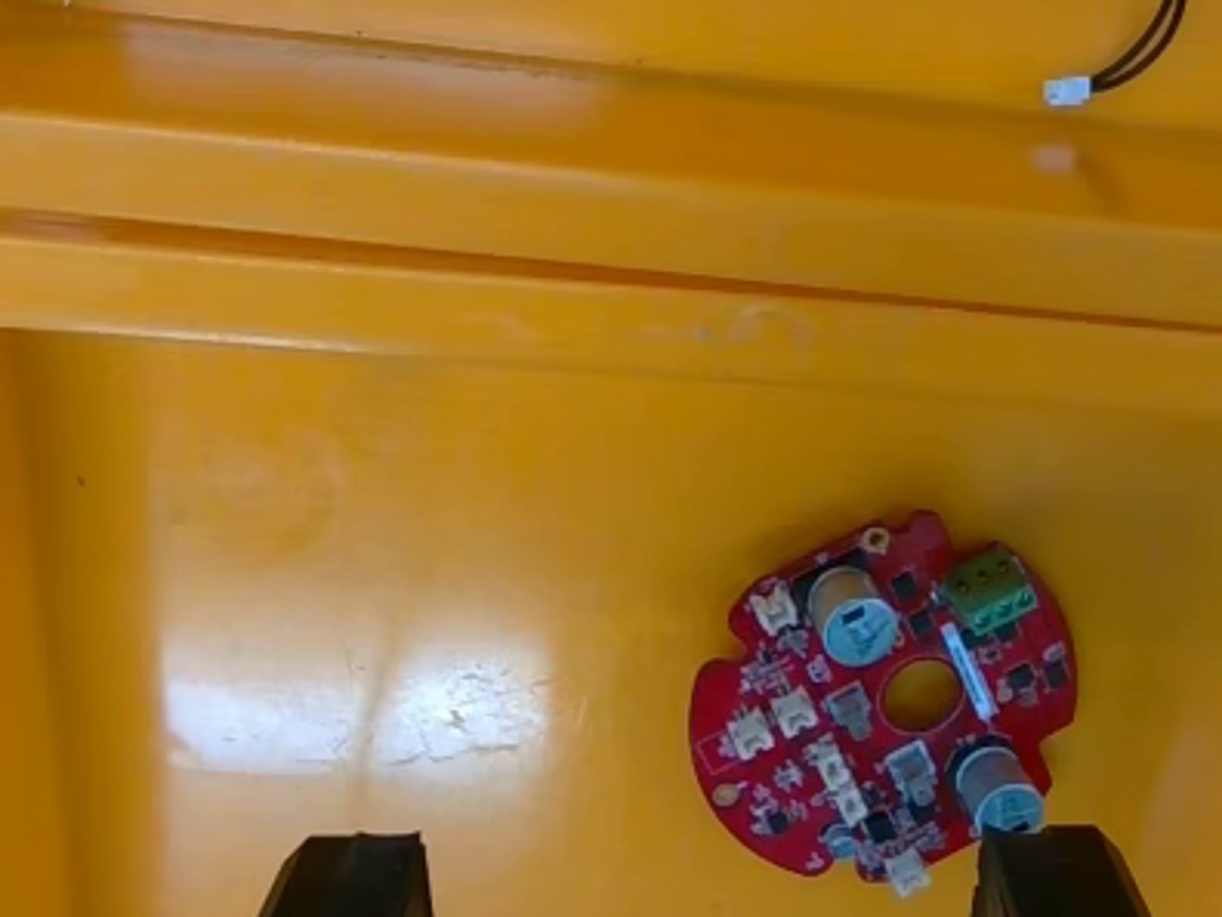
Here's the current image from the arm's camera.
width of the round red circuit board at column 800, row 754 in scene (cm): 9.1
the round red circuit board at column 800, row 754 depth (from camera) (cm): 27.2
